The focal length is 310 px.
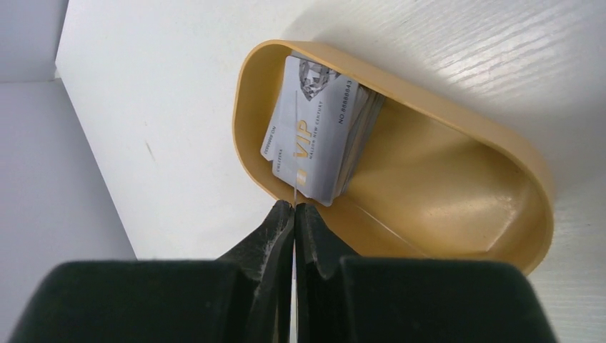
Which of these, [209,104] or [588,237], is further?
[209,104]

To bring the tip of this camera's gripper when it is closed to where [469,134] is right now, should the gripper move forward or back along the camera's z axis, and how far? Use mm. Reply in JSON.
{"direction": "back", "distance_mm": 21}

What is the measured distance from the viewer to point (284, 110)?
198 mm

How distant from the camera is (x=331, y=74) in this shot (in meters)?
0.165

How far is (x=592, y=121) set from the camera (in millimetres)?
133

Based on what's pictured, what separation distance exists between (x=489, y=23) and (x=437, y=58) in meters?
0.027

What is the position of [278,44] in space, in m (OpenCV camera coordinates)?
(-0.013, -0.073, 0.179)

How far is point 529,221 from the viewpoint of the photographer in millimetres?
149

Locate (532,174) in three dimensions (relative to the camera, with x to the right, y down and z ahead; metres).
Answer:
(0.089, 0.001, 0.118)

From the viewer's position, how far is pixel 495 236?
0.169 m

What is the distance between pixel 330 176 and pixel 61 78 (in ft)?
2.254

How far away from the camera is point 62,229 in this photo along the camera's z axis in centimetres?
61.1

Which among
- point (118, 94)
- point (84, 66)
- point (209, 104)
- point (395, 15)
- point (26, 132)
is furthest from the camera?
point (26, 132)

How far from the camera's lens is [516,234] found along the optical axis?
0.156 meters

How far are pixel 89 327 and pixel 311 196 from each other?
0.171 meters

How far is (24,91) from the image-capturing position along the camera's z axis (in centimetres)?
63.5

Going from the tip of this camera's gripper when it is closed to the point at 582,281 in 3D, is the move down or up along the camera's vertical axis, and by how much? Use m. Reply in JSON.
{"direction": "down", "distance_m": 0.037}

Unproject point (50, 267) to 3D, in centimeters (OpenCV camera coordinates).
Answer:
(-47.8, 18.6, 58.2)

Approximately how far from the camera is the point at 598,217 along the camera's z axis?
0.140 m

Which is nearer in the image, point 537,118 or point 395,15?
point 537,118

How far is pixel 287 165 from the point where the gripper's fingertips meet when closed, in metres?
0.071

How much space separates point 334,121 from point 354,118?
1.2 centimetres

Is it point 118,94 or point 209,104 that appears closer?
point 209,104

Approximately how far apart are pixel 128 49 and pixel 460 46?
39.9 cm

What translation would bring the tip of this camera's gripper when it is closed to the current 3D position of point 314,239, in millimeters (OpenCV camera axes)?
(7, 3, -57)

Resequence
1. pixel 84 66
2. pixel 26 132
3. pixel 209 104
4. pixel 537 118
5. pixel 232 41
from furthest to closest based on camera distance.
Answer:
1. pixel 26 132
2. pixel 84 66
3. pixel 209 104
4. pixel 232 41
5. pixel 537 118

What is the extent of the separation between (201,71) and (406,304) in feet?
1.031
